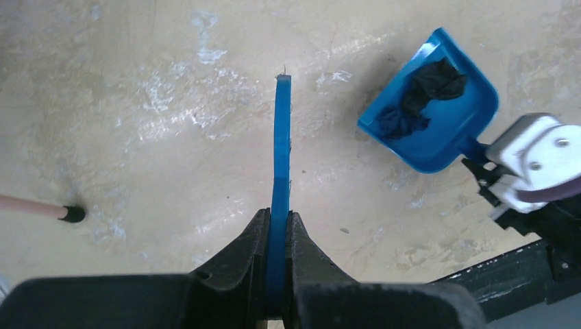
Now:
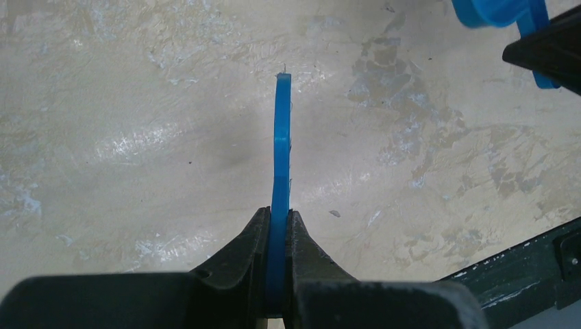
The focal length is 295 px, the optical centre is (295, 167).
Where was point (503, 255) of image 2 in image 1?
[496, 260]
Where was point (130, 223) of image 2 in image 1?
[187, 243]
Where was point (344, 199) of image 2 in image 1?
[352, 219]
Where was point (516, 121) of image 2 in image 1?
hidden
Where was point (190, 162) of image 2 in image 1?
[228, 196]
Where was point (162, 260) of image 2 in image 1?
hidden
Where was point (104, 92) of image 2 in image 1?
[162, 149]
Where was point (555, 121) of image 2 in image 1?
hidden
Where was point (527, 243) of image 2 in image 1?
[520, 250]
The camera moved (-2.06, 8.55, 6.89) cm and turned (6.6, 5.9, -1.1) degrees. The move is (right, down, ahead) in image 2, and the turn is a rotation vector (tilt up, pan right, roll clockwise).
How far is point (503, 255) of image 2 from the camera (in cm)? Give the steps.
In image 1: (496, 260)
Lens distortion: small
Corrected for the turn = (496, 260) rotated by (-6.6, -5.9, 1.1) degrees = (460, 295)
Parallax in x = 460 − 503 = -43 px
Pixels from centre = 460 − 295 = 165 px
Depth = (focal length × move right − pixels from centre × move ahead) ÷ parallax = (295 × (-2.06) − 165 × 6.89) ÷ (-43) = (-607.7 − 1136.85) ÷ (-43) = -1744.55 ÷ (-43) = 40.6 cm
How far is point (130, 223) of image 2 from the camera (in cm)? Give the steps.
In image 1: (187, 243)
Lens distortion: small
Corrected for the turn = (187, 243) rotated by (-6.6, -5.9, 1.1) degrees = (144, 282)
Parallax in y = 282 − 223 = 59 px
Pixels from centre = 282 − 167 = 115 px
Depth = (focal length × move down − pixels from centre × move ahead) ÷ parallax = (295 × 8.55 − 115 × 6.89) ÷ 59 = (2522.25 − 792.35) ÷ 59 = 1729.9 ÷ 59 = 29.3 cm
